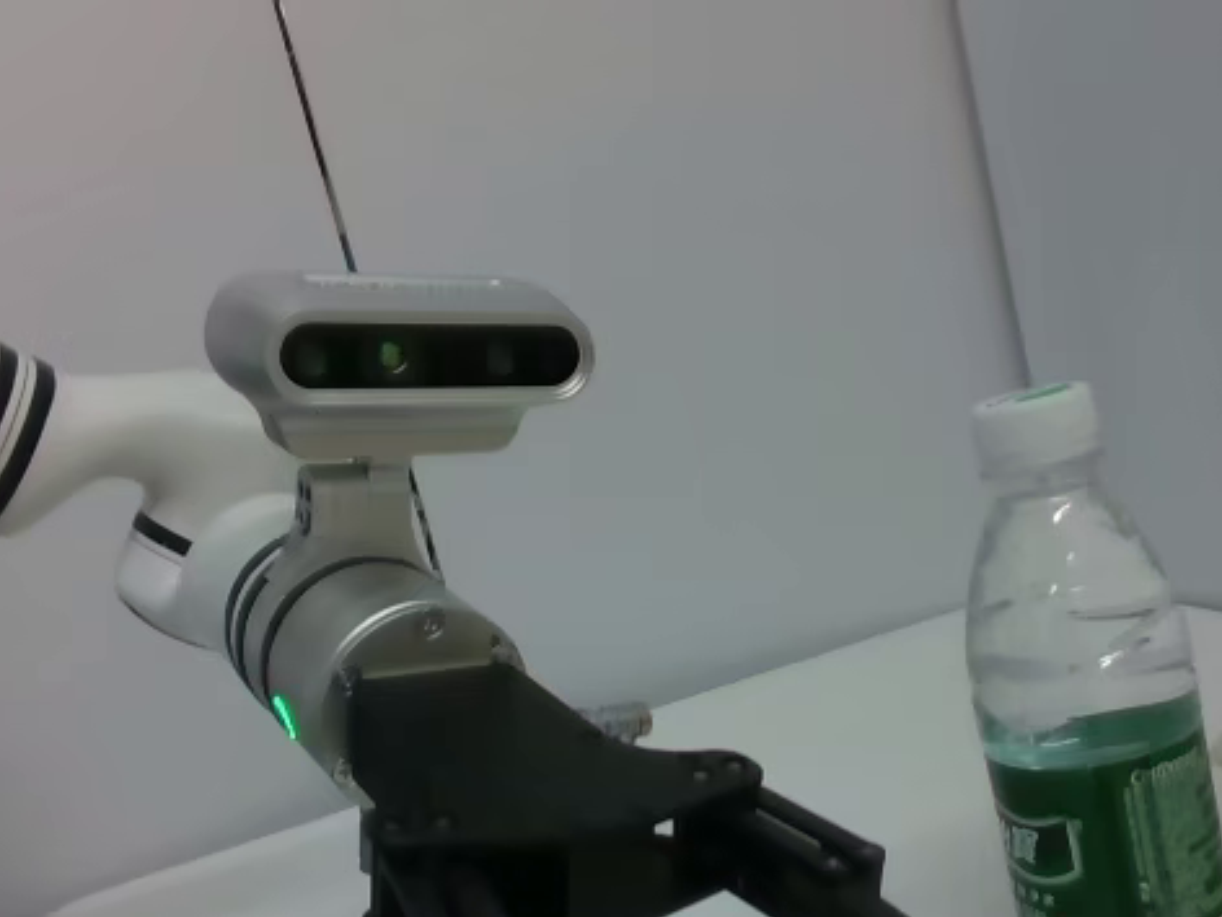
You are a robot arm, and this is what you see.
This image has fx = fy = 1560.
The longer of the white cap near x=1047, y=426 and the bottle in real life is the bottle.
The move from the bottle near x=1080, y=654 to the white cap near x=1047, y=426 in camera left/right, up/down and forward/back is 1.0 centimetres to the left, 5.9 centimetres up and 0.5 centimetres back.
